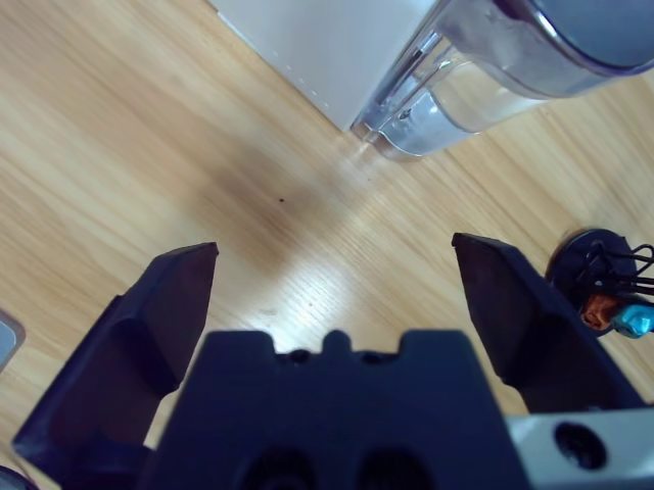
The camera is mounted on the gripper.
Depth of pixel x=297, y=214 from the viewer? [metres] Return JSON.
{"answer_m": 0.247}
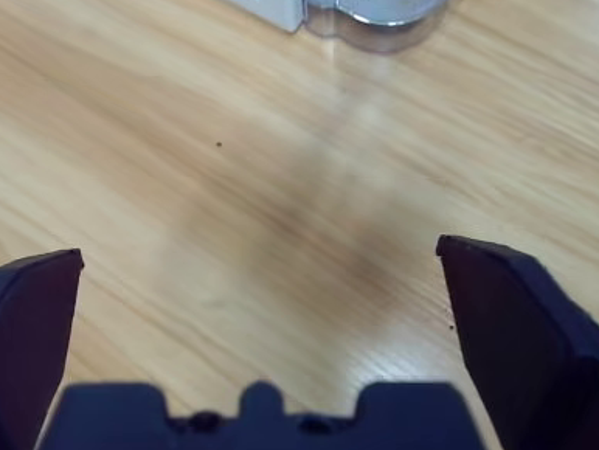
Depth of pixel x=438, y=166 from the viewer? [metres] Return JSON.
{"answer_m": 0.256}
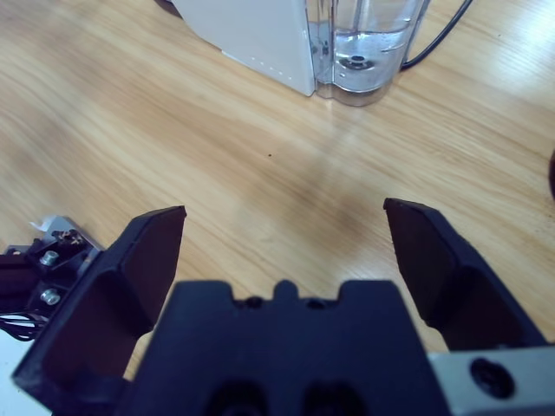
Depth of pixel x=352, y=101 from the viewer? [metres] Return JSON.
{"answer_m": 0.259}
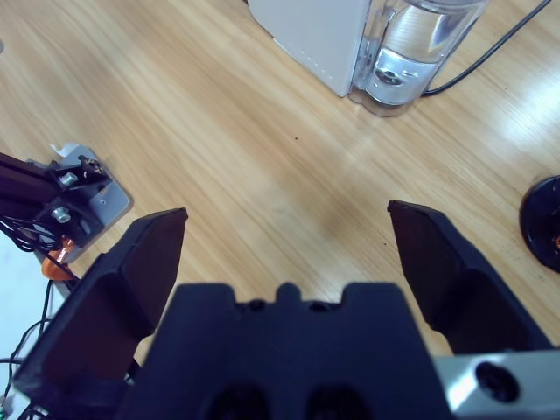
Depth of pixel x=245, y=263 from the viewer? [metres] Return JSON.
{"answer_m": 0.295}
